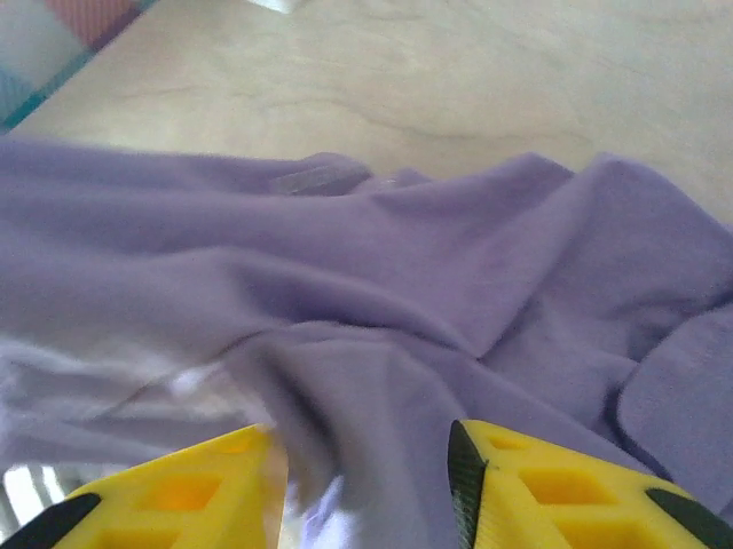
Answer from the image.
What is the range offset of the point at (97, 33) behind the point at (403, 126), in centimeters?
I'd say 20.6 cm.

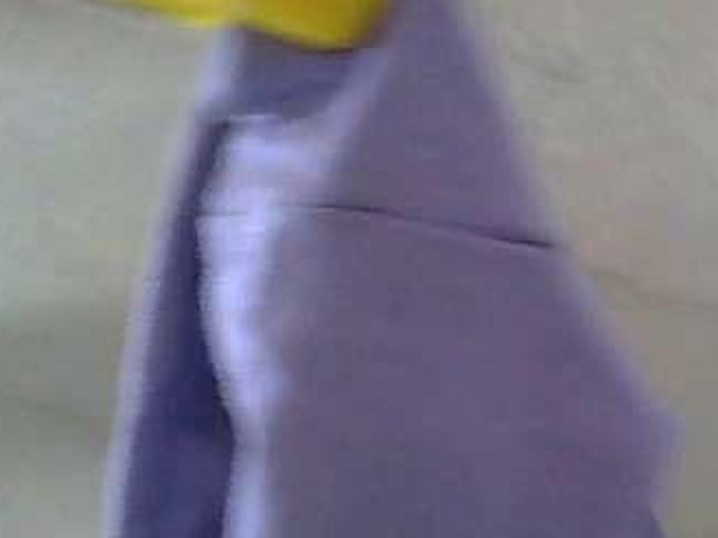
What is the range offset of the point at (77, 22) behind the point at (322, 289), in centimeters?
I'd say 44.0 cm.

